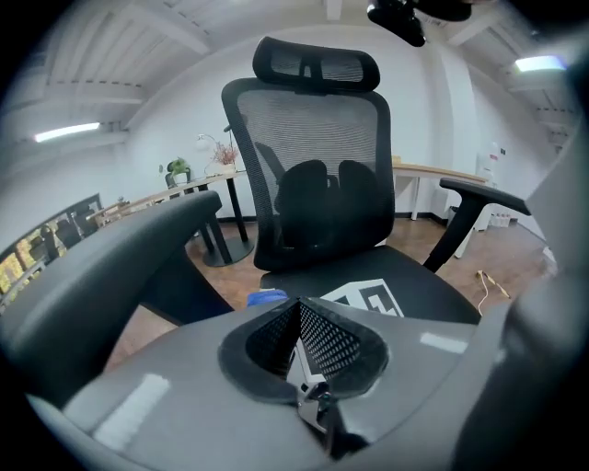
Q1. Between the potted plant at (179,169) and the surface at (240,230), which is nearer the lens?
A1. Of the two, the surface at (240,230) and the potted plant at (179,169), the one nearest the camera is the potted plant at (179,169).

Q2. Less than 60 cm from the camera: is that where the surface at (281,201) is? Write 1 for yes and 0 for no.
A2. 1

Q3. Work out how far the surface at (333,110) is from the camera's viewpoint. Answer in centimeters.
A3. The distance between the lens and the surface at (333,110) is 30.9 cm.

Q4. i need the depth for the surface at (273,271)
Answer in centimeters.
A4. Seen from the camera, the surface at (273,271) lies at a depth of 40.6 cm.

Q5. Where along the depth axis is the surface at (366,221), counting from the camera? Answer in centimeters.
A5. The distance from the camera to the surface at (366,221) is 40.6 cm.

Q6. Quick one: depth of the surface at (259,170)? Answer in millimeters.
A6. The distance between the lens and the surface at (259,170) is 304 mm.

